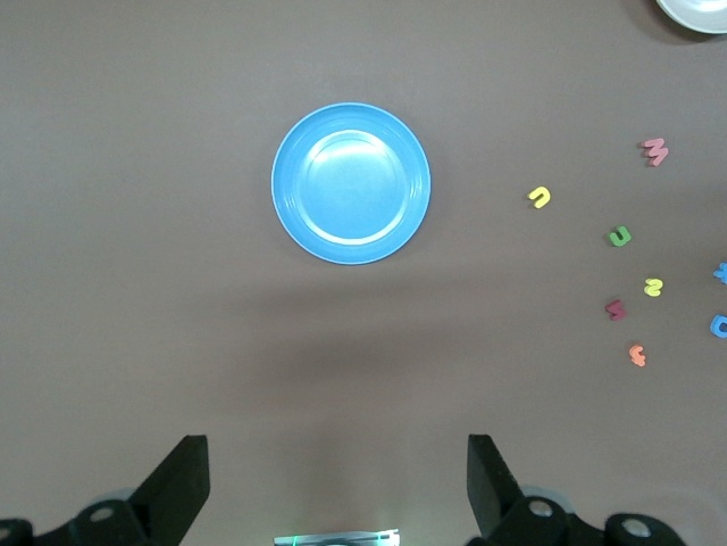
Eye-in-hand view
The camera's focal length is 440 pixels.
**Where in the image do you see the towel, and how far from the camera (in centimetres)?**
The camera can't see the towel from here.

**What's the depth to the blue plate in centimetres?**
about 57 centimetres

